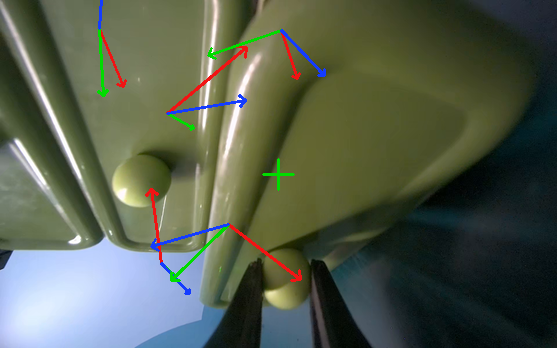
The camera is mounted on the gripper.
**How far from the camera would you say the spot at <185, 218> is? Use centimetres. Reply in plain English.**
The spot at <185, 218> appears at a camera distance of 13.7 centimetres.

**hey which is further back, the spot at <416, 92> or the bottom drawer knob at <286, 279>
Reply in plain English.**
Out of the spot at <416, 92> and the bottom drawer knob at <286, 279>, the one further from the camera is the bottom drawer knob at <286, 279>.

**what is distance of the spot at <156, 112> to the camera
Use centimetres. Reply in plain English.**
From where the picture was taken, the spot at <156, 112> is about 7.7 centimetres away.

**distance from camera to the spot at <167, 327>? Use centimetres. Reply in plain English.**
In camera coordinates, the spot at <167, 327> has a depth of 63.6 centimetres.

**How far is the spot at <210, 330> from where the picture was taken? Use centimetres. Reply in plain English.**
In camera coordinates, the spot at <210, 330> has a depth of 67.3 centimetres.

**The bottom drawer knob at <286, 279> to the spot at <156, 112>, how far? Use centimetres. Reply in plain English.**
From the bottom drawer knob at <286, 279> to the spot at <156, 112> it is 8.2 centimetres.

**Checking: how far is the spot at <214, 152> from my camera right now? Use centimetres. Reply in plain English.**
Looking through the camera, the spot at <214, 152> is about 9.3 centimetres away.

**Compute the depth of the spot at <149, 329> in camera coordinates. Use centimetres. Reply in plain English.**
Along the camera's viewing axis, the spot at <149, 329> is 62.1 centimetres out.

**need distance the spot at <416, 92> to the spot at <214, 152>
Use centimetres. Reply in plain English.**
The actual distance between the spot at <416, 92> and the spot at <214, 152> is close to 7.9 centimetres.

